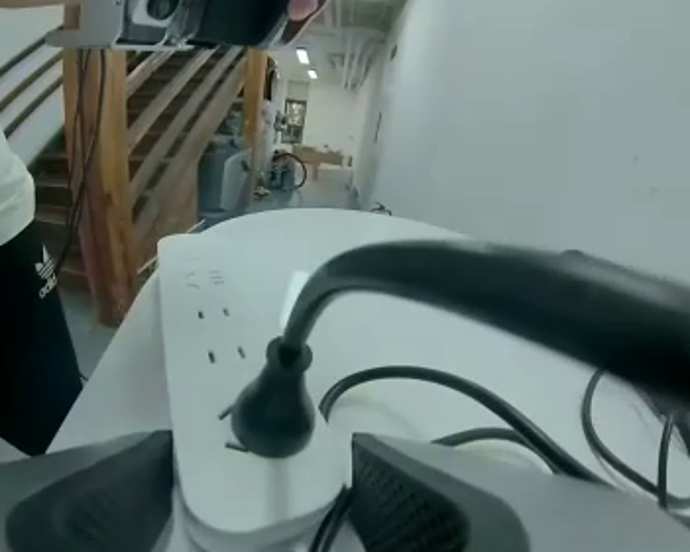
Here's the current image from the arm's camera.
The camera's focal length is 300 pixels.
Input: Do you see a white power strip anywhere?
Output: yep
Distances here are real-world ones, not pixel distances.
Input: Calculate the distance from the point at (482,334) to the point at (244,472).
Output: Looks like 224 millimetres.
